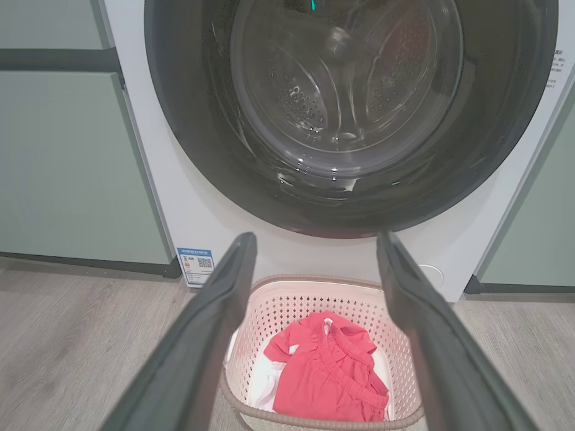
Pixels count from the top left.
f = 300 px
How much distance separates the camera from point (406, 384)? Approximately 46.2 centimeters.
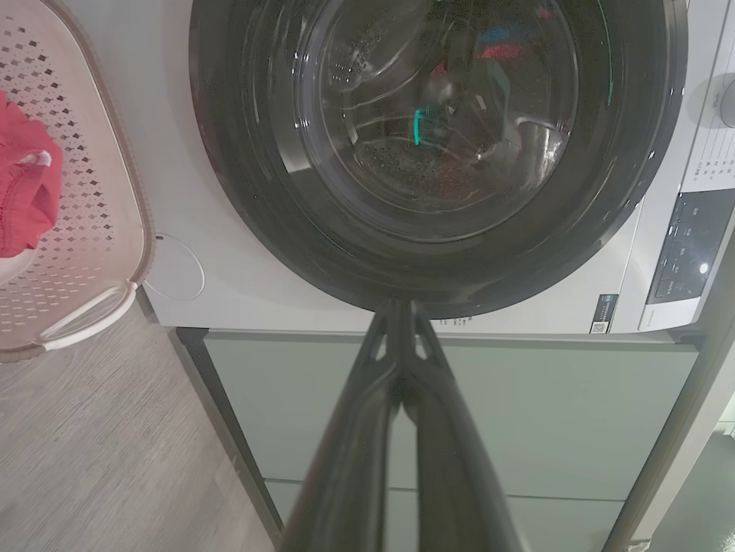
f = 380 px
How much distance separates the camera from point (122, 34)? Approximately 45.2 centimeters.
